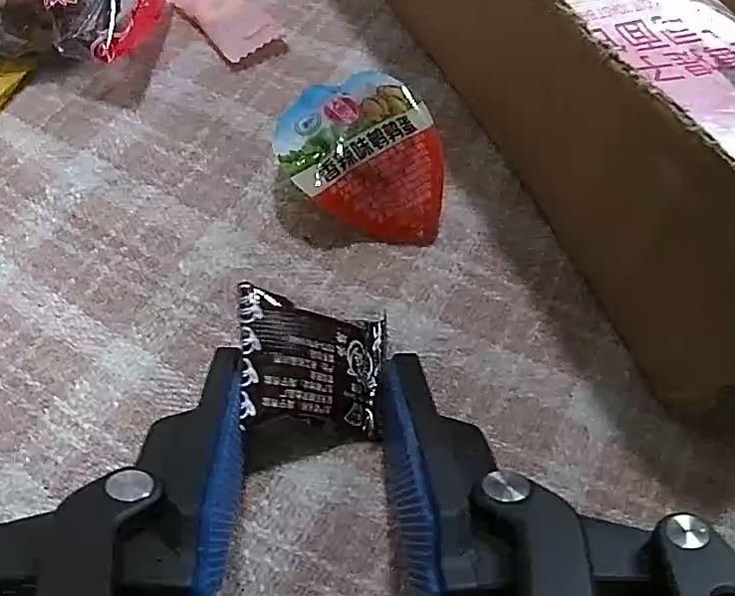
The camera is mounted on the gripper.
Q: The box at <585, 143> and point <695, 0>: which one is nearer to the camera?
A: the box at <585, 143>
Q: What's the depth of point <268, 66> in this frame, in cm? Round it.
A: approximately 18 cm
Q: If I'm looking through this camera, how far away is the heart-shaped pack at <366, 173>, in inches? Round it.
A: approximately 6 in
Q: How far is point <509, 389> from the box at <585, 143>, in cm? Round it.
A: approximately 6 cm
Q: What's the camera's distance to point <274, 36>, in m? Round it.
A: approximately 0.18 m
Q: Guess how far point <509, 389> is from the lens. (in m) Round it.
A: approximately 0.13 m
